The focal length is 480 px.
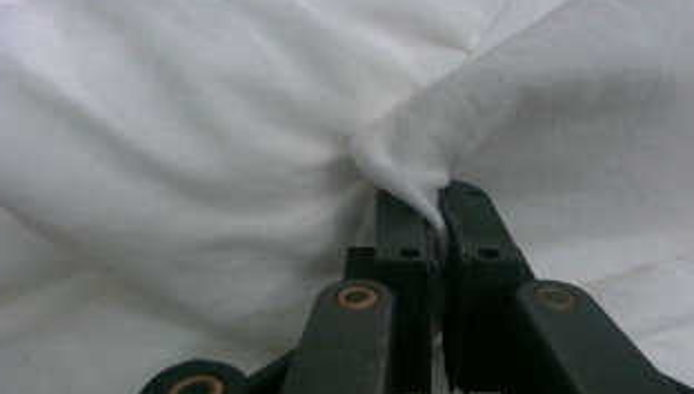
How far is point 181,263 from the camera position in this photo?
4.00 inches

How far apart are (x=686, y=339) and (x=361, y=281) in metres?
0.095

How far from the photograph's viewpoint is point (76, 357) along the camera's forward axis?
9.9cm

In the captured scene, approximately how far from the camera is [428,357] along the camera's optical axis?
8.0 cm

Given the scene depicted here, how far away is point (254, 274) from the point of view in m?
0.104

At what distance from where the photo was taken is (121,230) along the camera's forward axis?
0.328 ft

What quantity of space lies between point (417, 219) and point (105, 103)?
0.073 meters

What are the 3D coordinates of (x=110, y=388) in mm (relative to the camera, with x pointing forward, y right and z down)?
(97, -47, 38)

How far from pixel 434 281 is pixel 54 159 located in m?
0.081

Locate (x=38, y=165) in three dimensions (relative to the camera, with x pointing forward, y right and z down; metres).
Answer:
(0.102, -0.062, -0.006)

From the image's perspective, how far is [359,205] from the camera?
0.109 metres

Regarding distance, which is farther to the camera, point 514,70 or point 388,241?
point 514,70

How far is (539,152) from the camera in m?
0.117

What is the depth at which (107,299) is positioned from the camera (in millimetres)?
105

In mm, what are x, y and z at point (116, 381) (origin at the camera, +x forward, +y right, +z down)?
(98, -46, 37)

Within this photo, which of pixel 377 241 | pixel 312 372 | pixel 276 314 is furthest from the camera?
pixel 276 314

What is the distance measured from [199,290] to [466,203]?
58 millimetres

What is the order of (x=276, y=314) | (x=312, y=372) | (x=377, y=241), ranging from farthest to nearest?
(x=276, y=314), (x=377, y=241), (x=312, y=372)

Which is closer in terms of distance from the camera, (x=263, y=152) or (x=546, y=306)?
(x=546, y=306)

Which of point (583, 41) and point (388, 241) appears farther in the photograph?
point (583, 41)

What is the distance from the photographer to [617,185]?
4.86 inches

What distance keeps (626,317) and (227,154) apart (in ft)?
0.344
